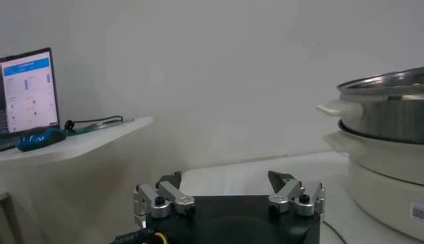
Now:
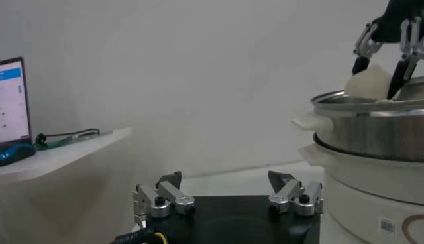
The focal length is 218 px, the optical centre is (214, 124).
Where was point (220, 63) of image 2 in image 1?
[240, 52]
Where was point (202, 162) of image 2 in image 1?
[220, 150]
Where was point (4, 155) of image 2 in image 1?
[40, 138]
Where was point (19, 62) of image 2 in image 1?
[47, 53]
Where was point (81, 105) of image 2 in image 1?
[103, 94]
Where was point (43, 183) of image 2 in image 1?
[69, 169]
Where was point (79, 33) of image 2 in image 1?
[102, 23]
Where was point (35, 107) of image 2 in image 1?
[61, 96]
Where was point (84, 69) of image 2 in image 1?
[106, 59]
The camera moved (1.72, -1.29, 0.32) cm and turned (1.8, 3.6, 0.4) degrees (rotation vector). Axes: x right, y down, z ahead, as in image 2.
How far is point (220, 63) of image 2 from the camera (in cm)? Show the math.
Same point in image 1: (240, 52)
Lens distortion: small
With the camera's turn undone = (240, 52) rotated by (-1.8, -3.6, -0.4) degrees = (226, 60)
Shift in x = 226 - 220 = 6 px, too small to triangulate
Depth ~ 67.3 cm
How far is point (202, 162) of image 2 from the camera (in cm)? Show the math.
Same point in image 1: (220, 150)
Lens distortion: small
With the camera's turn undone = (220, 150) rotated by (-1.8, -3.6, -0.4) degrees = (206, 157)
Shift in y = 157 - 162 = -5 px, too small to triangulate
Depth ~ 73.2 cm
